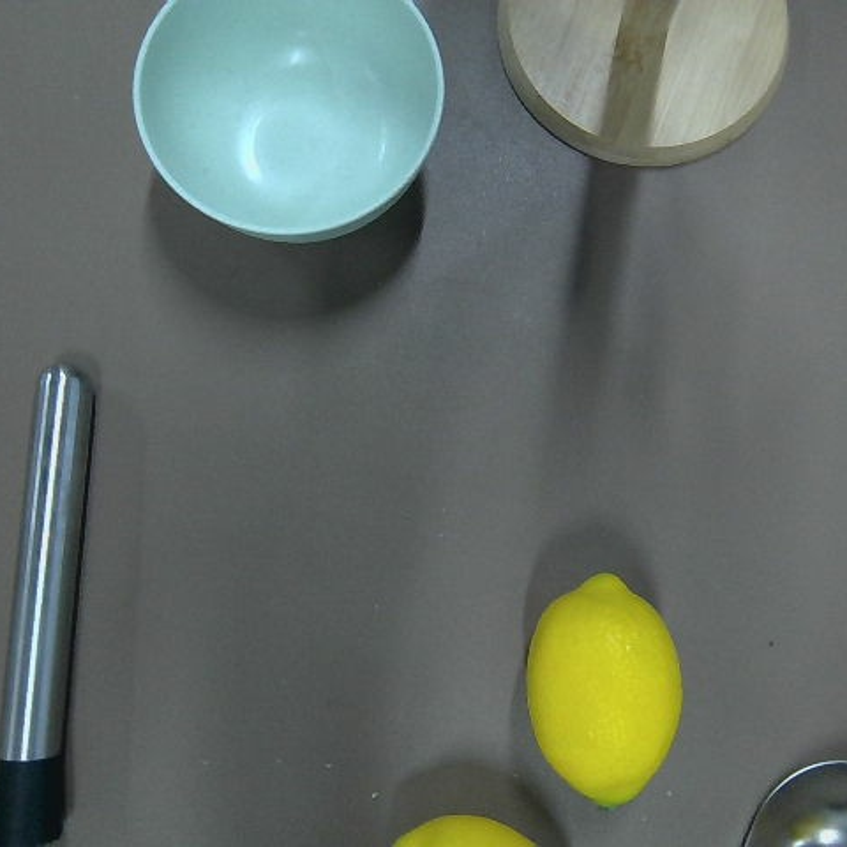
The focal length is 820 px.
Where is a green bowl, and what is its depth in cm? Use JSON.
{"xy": [290, 113], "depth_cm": 40.4}
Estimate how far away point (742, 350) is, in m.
0.401
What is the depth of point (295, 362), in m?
0.393
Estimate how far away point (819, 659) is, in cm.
38.1
